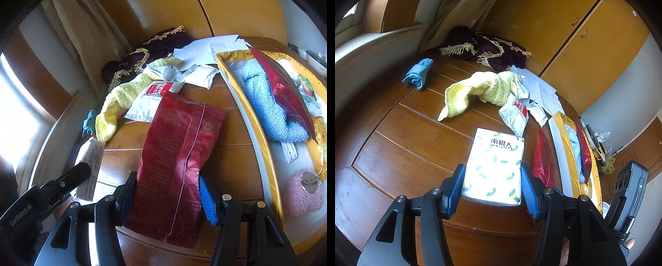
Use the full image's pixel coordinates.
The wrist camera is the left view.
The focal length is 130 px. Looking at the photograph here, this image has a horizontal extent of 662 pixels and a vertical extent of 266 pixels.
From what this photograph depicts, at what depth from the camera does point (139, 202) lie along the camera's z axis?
95 millimetres

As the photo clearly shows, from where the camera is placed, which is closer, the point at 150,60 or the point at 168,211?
the point at 168,211

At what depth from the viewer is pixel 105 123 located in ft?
0.765

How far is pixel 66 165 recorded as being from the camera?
29.4 cm

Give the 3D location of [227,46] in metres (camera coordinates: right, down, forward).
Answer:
(0.201, -0.311, 0.292)

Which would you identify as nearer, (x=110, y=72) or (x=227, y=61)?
(x=227, y=61)

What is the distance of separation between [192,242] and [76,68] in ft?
1.895

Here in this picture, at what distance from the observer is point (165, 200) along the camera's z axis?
3.89 inches

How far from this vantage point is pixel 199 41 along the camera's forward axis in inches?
15.75

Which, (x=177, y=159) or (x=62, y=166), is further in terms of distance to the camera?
(x=62, y=166)

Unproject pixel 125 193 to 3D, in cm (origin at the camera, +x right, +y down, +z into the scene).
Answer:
(-3.0, 3.8, 8.2)

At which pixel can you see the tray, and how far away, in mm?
(263, 143), 80 mm

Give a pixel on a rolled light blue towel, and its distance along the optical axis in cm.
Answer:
(268, 106), 9.5 cm

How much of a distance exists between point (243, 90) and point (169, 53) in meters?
0.345

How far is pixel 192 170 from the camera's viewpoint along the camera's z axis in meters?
0.108

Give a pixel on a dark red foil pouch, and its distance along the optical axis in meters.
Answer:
(175,155), 0.114 meters

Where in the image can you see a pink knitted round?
[302, 196]

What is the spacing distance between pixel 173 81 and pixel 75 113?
1.114ft

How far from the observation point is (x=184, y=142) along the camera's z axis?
4.70 inches

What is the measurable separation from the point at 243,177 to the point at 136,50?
520 mm

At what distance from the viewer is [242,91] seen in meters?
0.109
